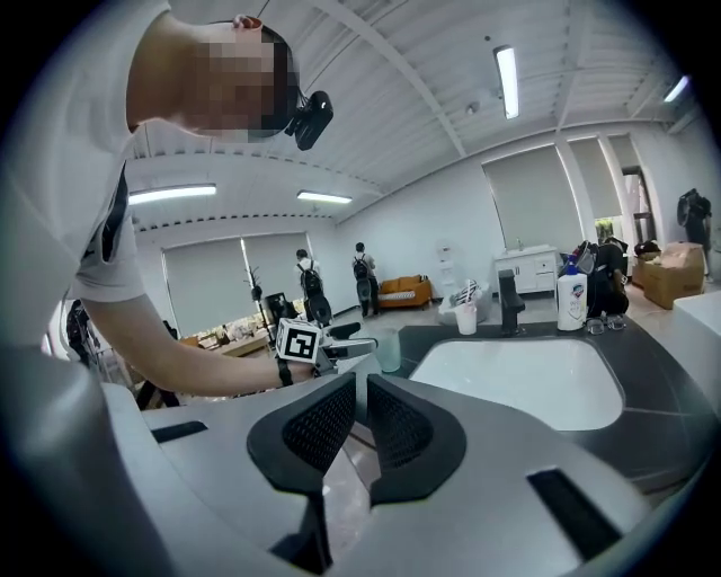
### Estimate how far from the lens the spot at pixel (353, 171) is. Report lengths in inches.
107.6

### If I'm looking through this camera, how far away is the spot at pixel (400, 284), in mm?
3918

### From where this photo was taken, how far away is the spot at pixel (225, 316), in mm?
3079

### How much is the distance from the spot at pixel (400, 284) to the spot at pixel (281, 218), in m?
3.342

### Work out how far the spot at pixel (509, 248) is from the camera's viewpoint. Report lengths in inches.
95.9

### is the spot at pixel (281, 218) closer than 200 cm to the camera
no

